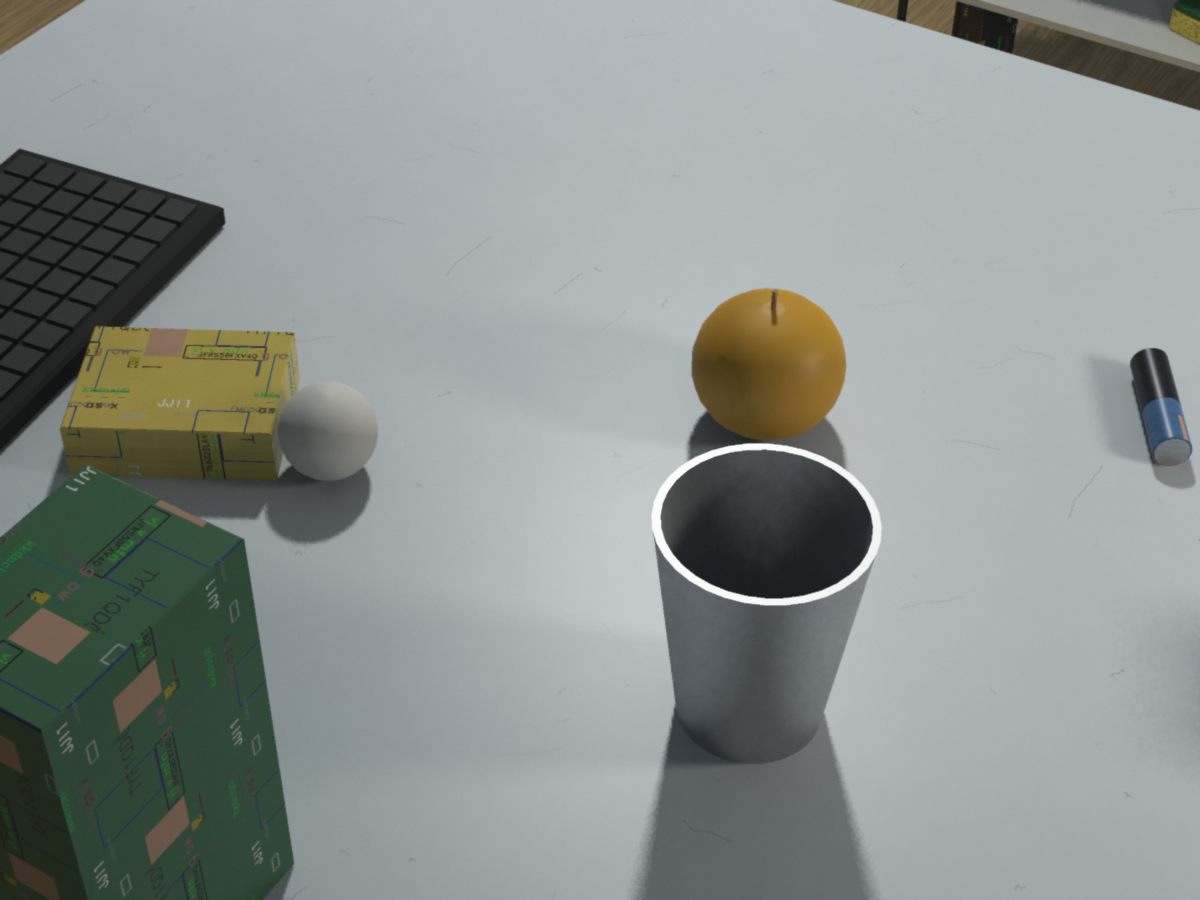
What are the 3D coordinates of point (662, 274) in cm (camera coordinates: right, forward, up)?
(3.2, 103.8, 9.1)

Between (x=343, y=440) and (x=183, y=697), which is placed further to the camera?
(x=343, y=440)

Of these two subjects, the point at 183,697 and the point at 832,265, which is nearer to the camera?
the point at 183,697

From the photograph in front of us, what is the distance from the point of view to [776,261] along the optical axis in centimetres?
104.7

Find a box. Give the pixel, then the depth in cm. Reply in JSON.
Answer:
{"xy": [181, 403], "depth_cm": 91.5}

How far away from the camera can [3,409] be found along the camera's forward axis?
0.934 m

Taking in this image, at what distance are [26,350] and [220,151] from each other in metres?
0.205

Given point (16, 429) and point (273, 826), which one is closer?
point (273, 826)

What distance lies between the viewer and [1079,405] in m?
0.966

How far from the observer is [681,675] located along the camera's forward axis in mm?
785

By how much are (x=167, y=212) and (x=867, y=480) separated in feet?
1.290

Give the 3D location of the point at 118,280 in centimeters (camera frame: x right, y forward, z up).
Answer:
(-24.0, 100.1, 8.5)

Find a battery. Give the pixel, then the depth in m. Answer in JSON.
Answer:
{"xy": [1160, 407], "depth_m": 0.938}

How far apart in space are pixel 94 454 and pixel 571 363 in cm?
23.2

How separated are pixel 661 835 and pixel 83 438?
326 millimetres

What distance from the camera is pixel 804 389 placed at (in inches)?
35.57

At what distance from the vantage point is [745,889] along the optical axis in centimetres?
75.9

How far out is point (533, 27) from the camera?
1216mm

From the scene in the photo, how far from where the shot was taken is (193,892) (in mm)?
702
